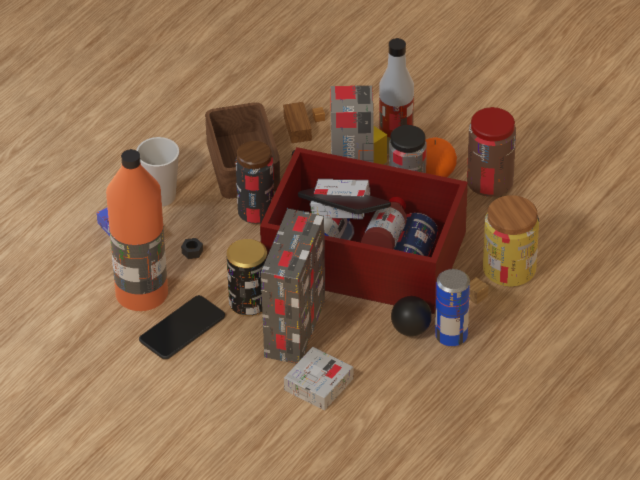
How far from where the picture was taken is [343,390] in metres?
4.334

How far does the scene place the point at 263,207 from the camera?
15.019 feet

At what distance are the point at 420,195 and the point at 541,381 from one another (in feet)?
1.342

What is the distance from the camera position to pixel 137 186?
429.1 cm

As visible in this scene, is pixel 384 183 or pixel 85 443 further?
pixel 384 183

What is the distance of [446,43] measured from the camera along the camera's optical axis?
4.939 meters

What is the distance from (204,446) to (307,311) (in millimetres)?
284

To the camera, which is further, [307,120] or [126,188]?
[307,120]

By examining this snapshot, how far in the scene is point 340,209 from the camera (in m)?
4.430

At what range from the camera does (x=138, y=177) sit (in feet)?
14.070

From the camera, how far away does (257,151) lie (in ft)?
14.851

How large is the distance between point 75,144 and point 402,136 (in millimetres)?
604

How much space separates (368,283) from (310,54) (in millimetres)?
633

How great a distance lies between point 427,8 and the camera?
501.1cm

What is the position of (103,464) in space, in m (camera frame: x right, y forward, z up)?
(-0.340, 4.228, -0.352)

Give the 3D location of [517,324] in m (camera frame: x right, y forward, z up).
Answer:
(0.325, 4.434, -0.139)

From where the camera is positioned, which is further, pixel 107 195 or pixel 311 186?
pixel 311 186

